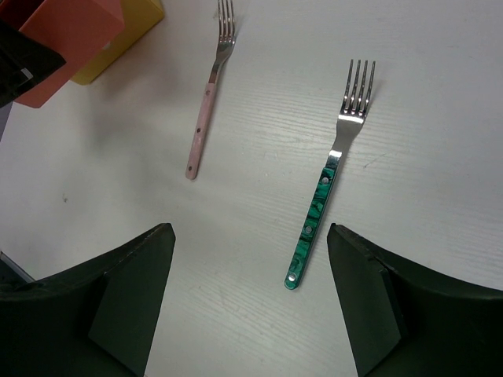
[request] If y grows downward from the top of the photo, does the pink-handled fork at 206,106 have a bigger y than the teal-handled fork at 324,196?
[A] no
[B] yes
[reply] A
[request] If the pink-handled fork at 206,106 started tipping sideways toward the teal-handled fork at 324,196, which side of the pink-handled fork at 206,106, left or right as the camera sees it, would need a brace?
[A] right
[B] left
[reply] A
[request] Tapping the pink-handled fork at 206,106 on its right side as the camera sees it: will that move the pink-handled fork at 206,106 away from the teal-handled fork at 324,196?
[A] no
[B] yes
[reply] B
